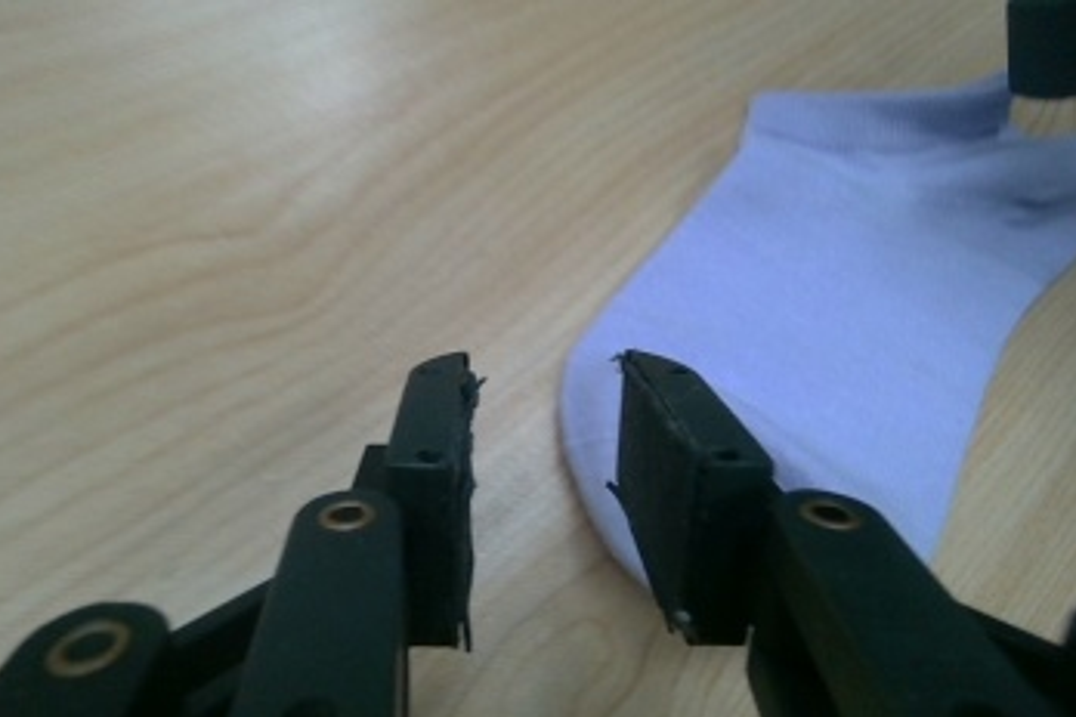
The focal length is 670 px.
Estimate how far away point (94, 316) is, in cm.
14.6
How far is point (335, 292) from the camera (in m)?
0.155
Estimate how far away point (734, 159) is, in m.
0.191
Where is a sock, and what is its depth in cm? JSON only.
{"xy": [892, 220], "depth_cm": 18.4}
